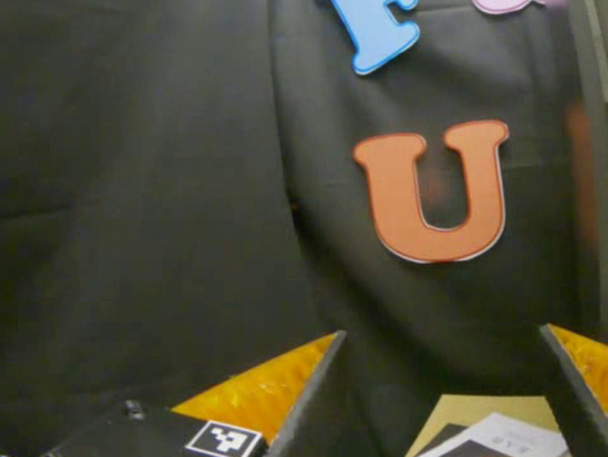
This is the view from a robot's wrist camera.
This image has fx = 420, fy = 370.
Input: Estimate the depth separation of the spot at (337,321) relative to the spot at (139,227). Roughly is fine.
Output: roughly 13 inches
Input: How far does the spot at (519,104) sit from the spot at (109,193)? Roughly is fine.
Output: roughly 30 inches
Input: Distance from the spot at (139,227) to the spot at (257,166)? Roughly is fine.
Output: roughly 12 inches
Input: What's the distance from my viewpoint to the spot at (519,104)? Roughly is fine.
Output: roughly 26 inches
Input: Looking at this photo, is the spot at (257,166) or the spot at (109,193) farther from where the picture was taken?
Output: the spot at (257,166)
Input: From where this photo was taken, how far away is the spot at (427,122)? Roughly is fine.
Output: roughly 31 inches
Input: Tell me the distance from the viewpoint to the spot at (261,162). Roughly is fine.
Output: roughly 33 inches
